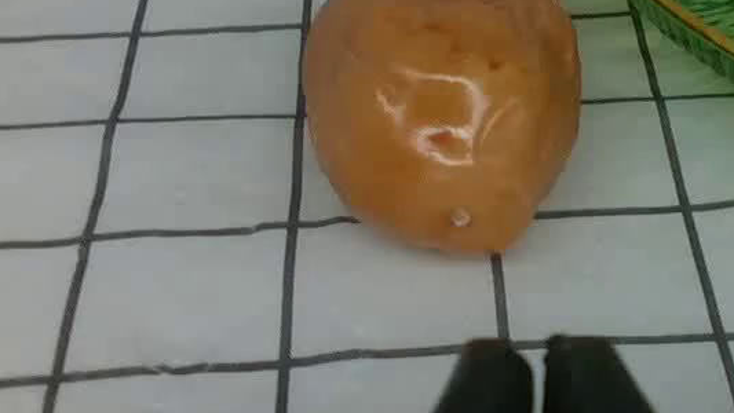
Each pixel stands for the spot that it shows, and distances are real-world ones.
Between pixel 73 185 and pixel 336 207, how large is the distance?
2.58 inches

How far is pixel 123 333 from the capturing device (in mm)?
283

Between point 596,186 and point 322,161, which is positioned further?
point 596,186

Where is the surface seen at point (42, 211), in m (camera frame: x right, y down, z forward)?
(-0.077, 0.001, 0.312)

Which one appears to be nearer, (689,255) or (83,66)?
(689,255)

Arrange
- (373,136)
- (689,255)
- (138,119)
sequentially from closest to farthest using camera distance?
(373,136), (689,255), (138,119)

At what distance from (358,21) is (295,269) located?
0.06m

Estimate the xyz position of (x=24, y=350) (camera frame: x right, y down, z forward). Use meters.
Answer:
(-0.073, 0.031, 0.282)

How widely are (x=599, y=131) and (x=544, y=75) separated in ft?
0.19

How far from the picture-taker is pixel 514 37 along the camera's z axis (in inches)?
10.38

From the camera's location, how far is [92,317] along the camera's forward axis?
28.8 cm

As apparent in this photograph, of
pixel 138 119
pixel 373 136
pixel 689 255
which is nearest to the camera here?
pixel 373 136

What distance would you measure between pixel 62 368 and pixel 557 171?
115mm

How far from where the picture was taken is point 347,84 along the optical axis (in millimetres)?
262

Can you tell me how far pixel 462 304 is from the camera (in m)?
0.28

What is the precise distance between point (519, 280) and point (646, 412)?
0.19 meters

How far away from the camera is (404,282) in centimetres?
28.8

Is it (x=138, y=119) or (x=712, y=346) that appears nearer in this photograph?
(x=712, y=346)

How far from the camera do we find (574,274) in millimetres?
286

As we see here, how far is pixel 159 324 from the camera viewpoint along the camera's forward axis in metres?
0.28

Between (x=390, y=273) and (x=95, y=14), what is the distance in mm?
134

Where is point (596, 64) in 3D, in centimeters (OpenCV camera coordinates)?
(6.4, -3.9, 33.9)

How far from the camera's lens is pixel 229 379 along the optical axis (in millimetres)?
273
